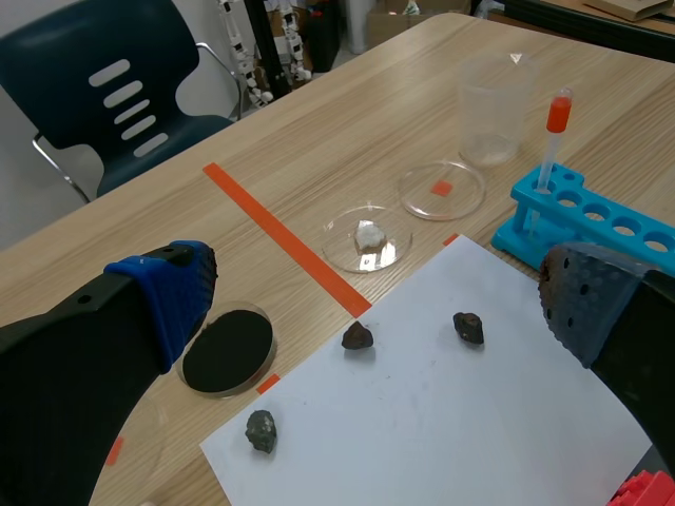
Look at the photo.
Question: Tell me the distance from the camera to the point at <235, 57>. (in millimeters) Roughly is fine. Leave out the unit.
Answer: 1814

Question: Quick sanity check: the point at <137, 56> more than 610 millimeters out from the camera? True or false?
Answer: True.

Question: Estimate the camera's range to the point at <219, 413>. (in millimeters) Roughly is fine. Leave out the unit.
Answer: 325

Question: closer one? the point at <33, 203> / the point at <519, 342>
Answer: point at <519, 342>

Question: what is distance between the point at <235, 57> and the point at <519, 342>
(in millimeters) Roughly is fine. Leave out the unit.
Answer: 1872

